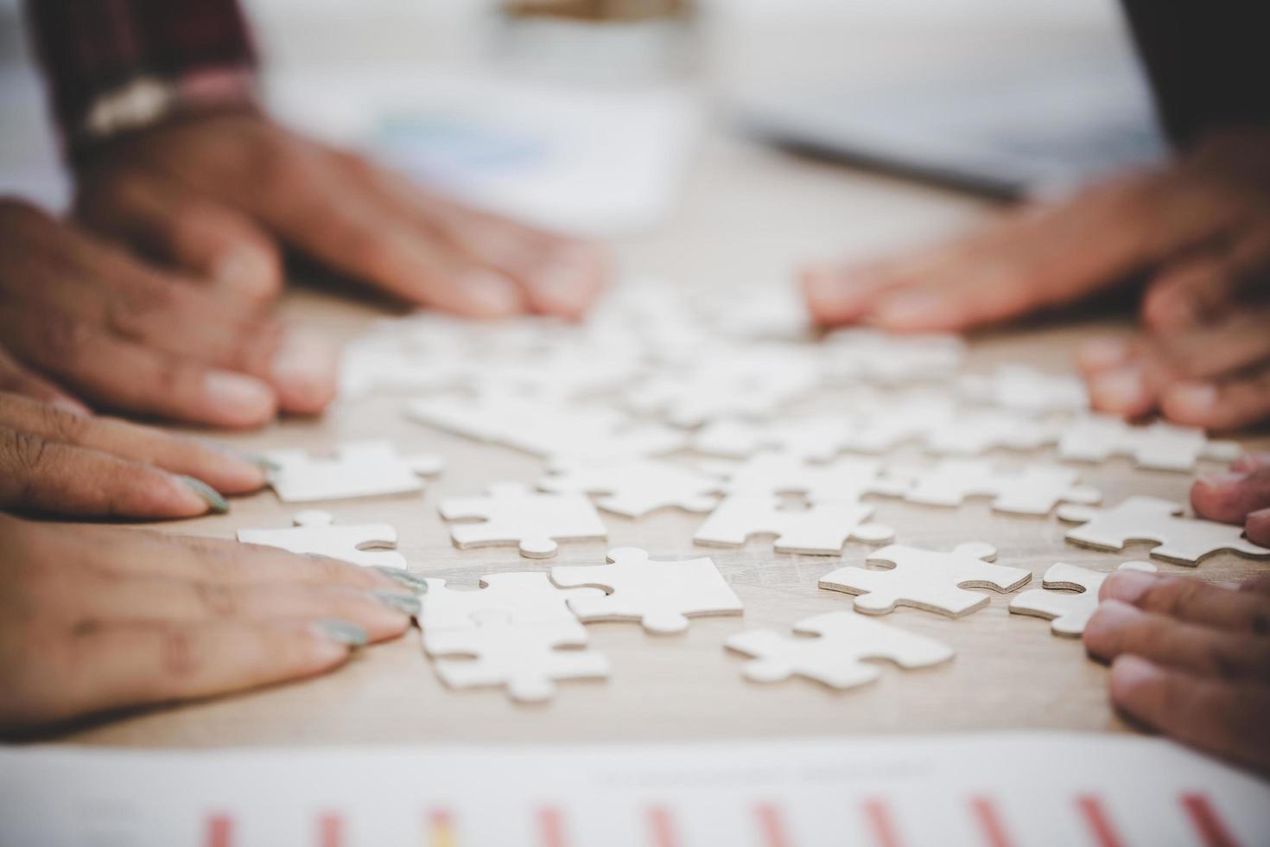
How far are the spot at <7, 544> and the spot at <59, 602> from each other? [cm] Estimated: 1.7 cm.
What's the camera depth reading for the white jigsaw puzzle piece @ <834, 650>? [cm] Maybe 43.1 cm.
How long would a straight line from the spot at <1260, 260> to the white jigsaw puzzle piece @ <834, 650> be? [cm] About 27.2 cm apart.
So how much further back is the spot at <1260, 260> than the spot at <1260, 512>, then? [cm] Estimated 14.2 cm.
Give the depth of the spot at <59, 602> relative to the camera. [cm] I'd estimate 40.1 cm.
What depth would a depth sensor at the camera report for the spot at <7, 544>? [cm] 40.3 cm, roughly.
